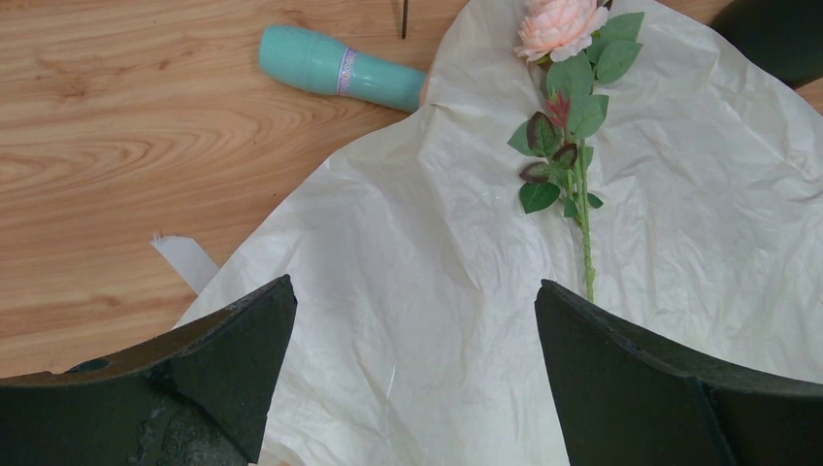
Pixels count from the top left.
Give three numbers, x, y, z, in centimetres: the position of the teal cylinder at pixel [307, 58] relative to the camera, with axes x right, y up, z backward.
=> (-8.3, 13.2, -31.0)
